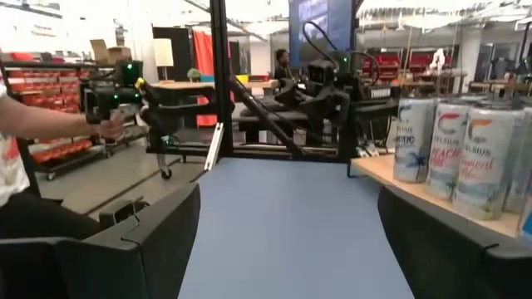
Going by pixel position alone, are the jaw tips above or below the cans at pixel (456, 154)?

below

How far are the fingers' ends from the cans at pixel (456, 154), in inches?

16.1

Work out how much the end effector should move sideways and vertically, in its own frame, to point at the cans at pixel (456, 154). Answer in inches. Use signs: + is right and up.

(10.8, -3.6)

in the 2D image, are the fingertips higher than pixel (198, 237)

yes

